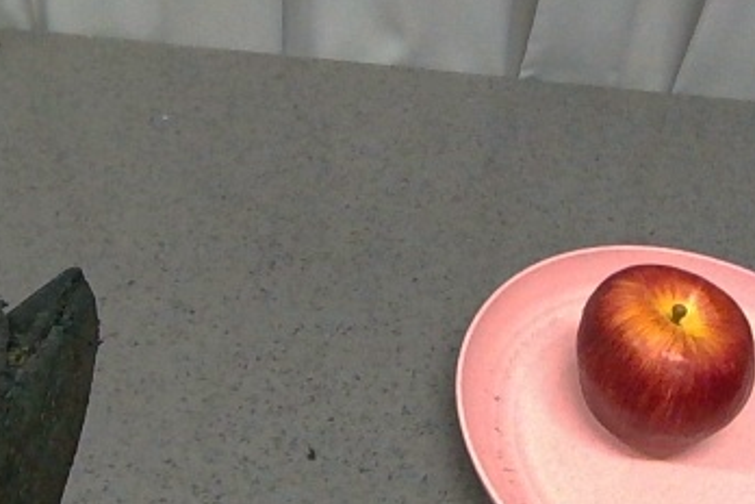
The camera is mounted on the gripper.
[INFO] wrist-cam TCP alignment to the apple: 118 mm to the right / 202 mm down
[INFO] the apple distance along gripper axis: 196 mm
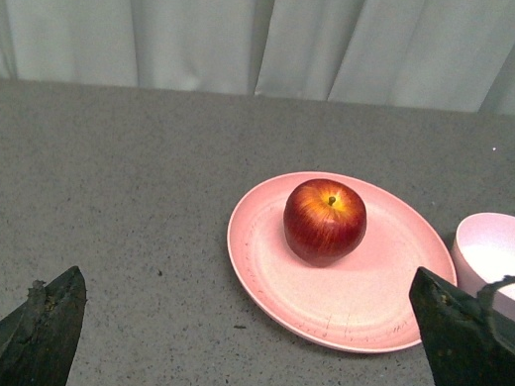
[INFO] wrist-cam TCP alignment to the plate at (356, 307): 133 mm to the right / 202 mm down
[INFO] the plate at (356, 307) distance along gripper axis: 199 mm
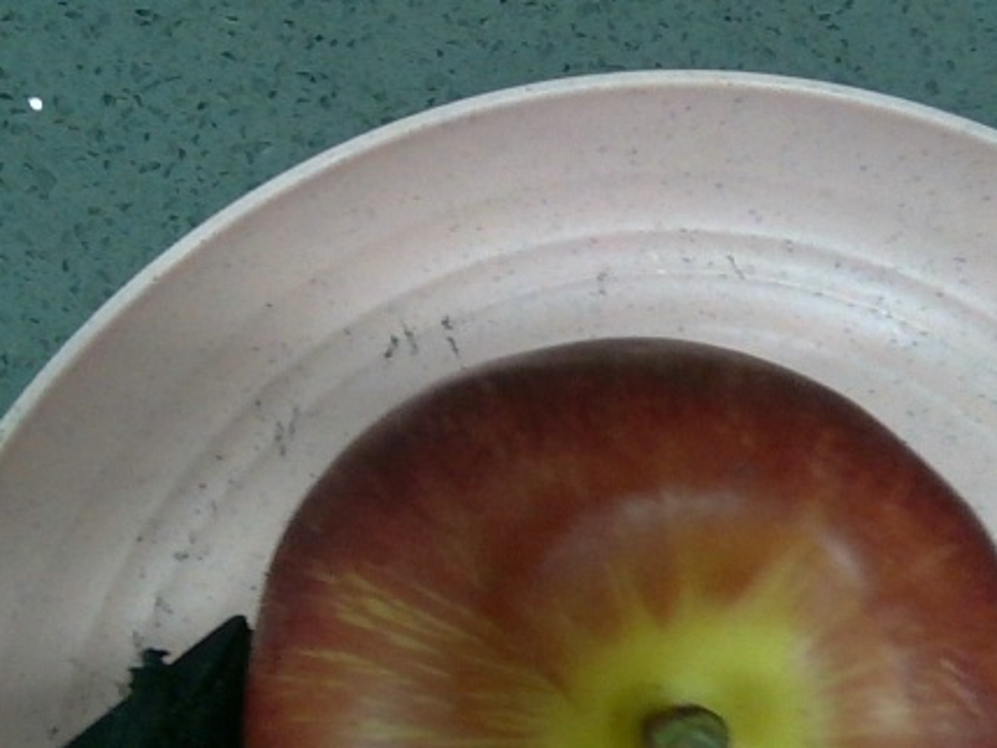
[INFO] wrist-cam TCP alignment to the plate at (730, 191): 21 mm to the right / 33 mm up
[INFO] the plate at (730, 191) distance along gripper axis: 75 mm
